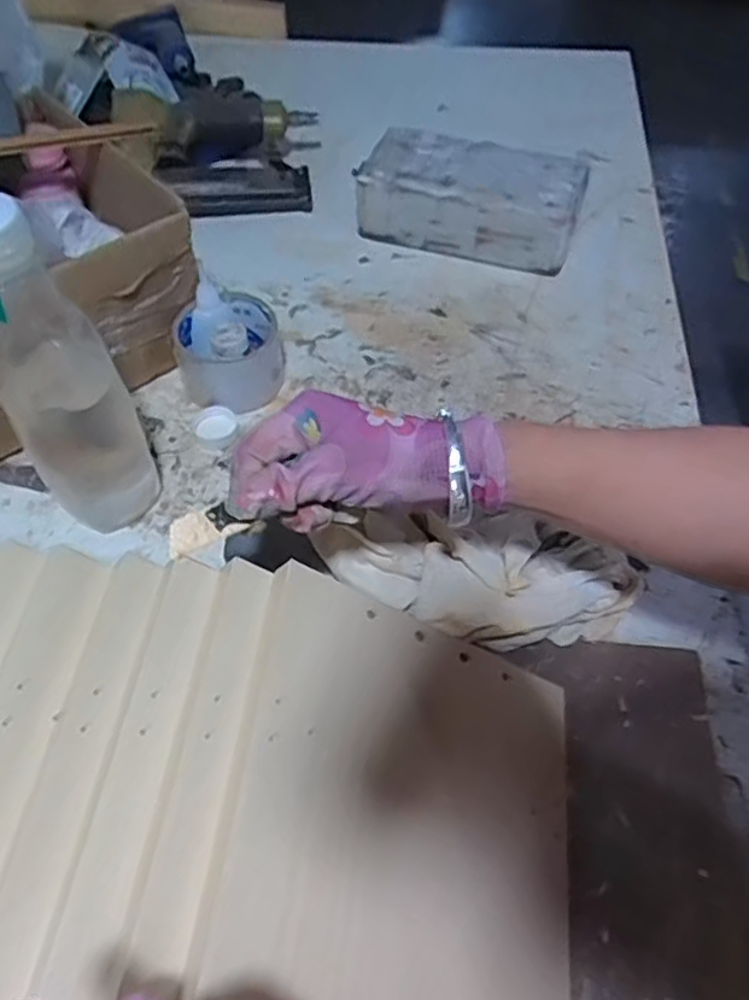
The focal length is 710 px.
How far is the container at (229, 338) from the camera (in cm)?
58.0
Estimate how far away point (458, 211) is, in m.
0.642
